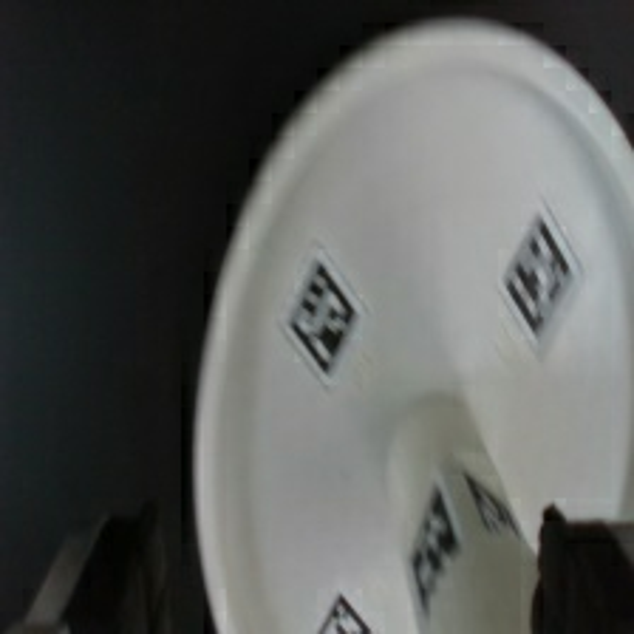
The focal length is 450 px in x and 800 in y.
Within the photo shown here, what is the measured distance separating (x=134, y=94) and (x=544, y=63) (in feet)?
0.489

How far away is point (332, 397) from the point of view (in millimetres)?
190

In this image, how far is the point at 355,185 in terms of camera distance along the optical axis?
0.567ft

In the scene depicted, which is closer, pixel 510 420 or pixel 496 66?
pixel 496 66

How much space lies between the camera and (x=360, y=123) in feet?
0.550

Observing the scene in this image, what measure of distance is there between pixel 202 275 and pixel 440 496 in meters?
0.103

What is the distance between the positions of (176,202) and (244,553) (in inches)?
3.61

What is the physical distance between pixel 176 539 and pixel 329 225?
0.348 feet

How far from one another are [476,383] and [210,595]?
125 millimetres

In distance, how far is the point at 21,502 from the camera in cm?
19.4

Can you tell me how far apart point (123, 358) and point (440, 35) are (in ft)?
0.466

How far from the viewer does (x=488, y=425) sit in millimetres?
197

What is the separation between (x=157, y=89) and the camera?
0.166m

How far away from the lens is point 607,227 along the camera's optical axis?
0.595 ft

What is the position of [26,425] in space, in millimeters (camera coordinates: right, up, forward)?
(-124, -27, 188)

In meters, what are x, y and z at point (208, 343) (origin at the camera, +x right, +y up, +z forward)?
(-0.043, -0.007, 0.169)

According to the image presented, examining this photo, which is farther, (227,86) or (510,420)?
(510,420)

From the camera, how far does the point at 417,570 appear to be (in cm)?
16.2

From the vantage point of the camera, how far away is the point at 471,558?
0.138 metres

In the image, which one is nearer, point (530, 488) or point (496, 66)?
point (496, 66)

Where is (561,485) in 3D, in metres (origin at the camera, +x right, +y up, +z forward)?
(0.109, -0.044, 0.204)
